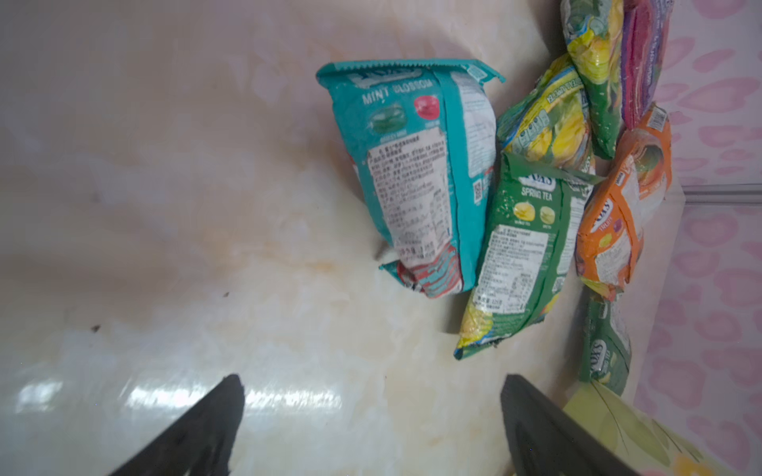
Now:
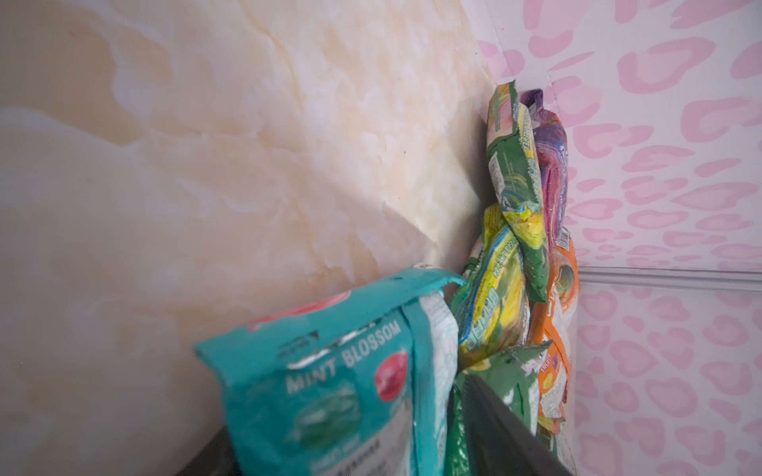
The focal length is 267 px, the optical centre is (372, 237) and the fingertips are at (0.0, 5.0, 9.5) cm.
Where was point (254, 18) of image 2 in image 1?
out of view
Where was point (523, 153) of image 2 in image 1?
out of view
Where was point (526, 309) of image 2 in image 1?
[589, 164]
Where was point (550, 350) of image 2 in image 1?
[613, 213]
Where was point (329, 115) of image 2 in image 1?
out of view
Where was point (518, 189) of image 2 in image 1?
[582, 9]
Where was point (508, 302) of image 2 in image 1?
[562, 133]
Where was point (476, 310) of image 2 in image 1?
[523, 121]
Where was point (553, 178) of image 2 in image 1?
[641, 25]
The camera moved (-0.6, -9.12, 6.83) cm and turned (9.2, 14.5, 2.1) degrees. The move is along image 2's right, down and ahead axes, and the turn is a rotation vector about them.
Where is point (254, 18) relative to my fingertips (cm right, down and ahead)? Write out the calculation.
Same point in image 1: out of view, so can't triangulate
Depth ≈ 9.5 cm
Right of the camera ≈ -4.2 cm
Down from the camera ≈ -7.3 cm
Offset = (right, down, depth) - fingertips = (-4.2, -7.3, 9.5) - (0.0, 5.0, 9.5) = (-4.2, -12.3, 0.0) cm
Between the fingers? no
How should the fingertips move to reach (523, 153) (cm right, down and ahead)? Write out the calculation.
Same point in image 1: out of view, so can't triangulate
Depth ≈ 18.7 cm
Right of the camera ≈ 10.6 cm
Down from the camera ≈ -5.5 cm
Offset = (right, down, depth) - fingertips = (10.6, -5.5, 18.7) - (0.0, 5.0, 9.5) = (10.6, -10.5, 9.2) cm
Between the fingers? no
